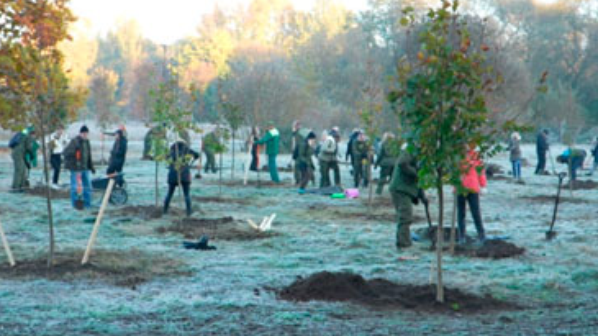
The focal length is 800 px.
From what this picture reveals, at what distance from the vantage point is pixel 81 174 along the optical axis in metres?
18.7

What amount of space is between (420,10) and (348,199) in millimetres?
43977

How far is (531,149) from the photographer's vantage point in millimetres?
58835

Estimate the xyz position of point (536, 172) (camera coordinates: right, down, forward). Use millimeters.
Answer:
(10243, 222, 34627)

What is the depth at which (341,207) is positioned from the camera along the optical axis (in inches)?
791

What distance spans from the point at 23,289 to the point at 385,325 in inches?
181

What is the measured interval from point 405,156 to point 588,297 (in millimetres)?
3957

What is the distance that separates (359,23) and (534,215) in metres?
56.0

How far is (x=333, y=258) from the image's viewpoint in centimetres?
1264

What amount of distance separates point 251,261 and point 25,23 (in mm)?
32036

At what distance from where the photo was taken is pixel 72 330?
26.2 feet

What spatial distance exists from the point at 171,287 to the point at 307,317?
7.69 ft

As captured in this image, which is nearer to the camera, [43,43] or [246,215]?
[246,215]

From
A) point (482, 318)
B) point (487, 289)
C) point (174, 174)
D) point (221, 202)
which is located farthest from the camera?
point (221, 202)

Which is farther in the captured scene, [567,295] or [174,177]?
[174,177]

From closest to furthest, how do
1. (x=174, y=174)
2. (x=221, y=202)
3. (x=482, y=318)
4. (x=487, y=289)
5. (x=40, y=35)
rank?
1. (x=482, y=318)
2. (x=487, y=289)
3. (x=174, y=174)
4. (x=221, y=202)
5. (x=40, y=35)

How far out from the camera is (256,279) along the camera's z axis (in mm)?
10794

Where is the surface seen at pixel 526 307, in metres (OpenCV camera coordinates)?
(2.65, 1.62, 9.30)

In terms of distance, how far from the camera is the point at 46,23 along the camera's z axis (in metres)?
41.1

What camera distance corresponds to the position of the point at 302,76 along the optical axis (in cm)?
6777

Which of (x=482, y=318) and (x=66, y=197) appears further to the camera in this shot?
(x=66, y=197)

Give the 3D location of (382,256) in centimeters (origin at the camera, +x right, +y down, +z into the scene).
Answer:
(134, 142, 1280)

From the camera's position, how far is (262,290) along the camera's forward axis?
32.9ft
